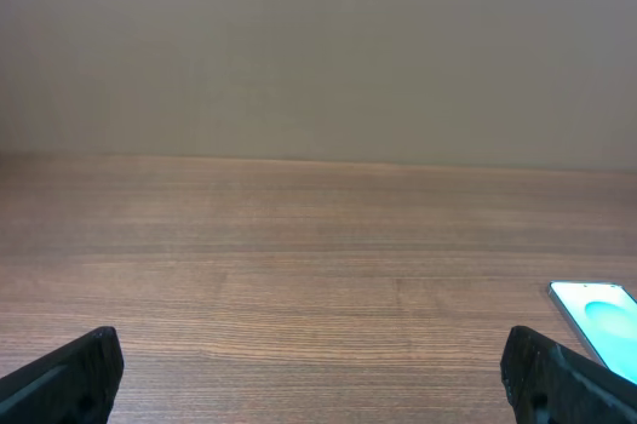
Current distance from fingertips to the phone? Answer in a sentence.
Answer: Measured from the fingertips, the phone is 13.5 inches away.
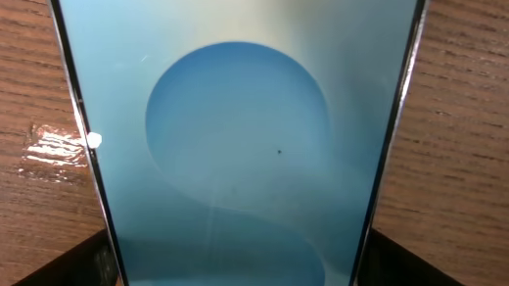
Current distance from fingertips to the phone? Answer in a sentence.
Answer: Measured from the fingertips, the phone is 2.3 inches away.
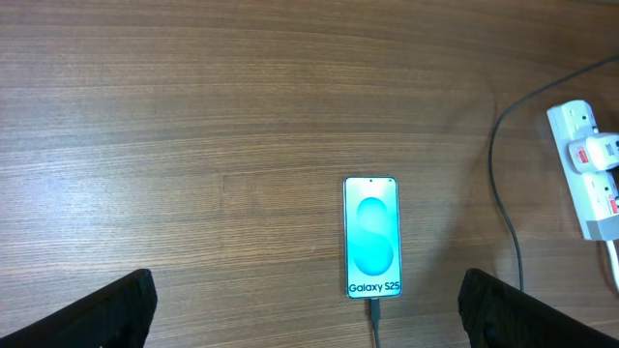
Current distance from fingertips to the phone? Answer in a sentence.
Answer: Measured from the fingertips, the phone is 11.9 inches away.
